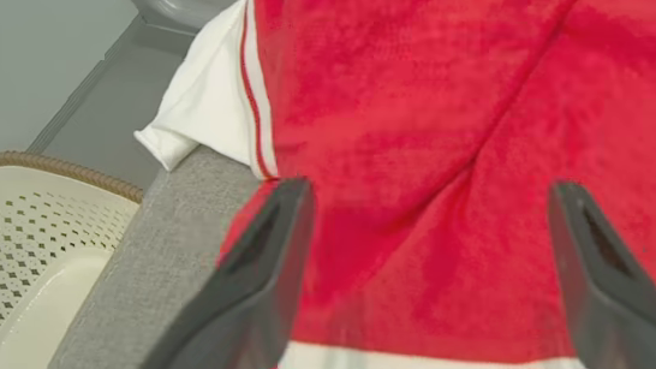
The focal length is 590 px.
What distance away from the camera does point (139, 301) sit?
0.210m

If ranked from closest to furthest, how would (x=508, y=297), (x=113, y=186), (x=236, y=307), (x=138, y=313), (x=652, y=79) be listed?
(x=236, y=307), (x=508, y=297), (x=652, y=79), (x=138, y=313), (x=113, y=186)

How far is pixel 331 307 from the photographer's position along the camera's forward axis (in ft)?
0.453

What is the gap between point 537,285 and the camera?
0.141 meters

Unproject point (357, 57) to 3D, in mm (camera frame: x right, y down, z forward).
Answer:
(8, -35, 159)

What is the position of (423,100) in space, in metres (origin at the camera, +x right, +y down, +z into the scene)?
(0.026, -0.023, 0.155)

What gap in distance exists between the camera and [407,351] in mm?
133

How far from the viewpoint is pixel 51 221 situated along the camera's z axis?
601 millimetres

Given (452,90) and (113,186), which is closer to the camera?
(452,90)

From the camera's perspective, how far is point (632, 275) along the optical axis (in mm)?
77

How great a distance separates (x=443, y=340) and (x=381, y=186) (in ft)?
0.132

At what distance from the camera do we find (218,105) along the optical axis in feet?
0.757

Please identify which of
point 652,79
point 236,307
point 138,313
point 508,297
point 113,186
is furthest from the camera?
point 113,186

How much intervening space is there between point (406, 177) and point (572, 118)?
0.185ft

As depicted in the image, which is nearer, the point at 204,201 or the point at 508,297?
the point at 508,297

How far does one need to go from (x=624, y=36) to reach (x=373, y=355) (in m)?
0.121

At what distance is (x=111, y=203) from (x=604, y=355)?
505mm

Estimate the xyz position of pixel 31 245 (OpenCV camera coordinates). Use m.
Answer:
(-0.285, 0.059, 0.612)

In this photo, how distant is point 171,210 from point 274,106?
0.089 m

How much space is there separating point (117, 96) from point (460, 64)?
0.660 metres

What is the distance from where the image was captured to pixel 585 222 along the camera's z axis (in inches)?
3.42

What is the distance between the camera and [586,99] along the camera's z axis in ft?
0.545
